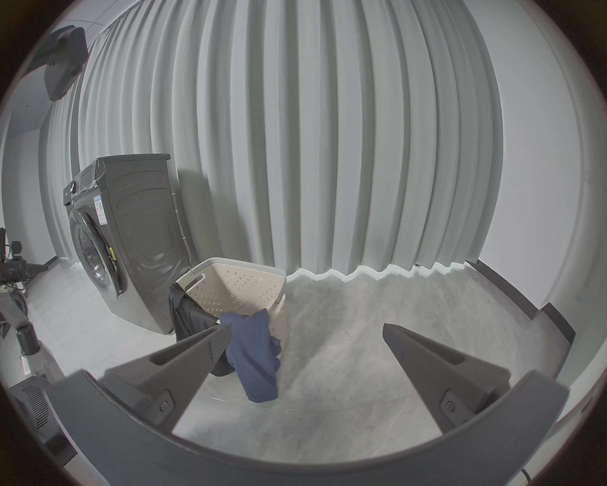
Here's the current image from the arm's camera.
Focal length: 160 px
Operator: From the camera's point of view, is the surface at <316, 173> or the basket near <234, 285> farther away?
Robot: The surface at <316, 173>.
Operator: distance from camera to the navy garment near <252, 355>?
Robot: 36.6 centimetres.
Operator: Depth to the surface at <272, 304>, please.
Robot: 42.2 centimetres.
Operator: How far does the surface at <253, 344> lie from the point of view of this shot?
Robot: 35.6 centimetres.
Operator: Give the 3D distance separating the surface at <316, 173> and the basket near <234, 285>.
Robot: 68.7 centimetres.
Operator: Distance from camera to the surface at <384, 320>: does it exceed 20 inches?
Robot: Yes.
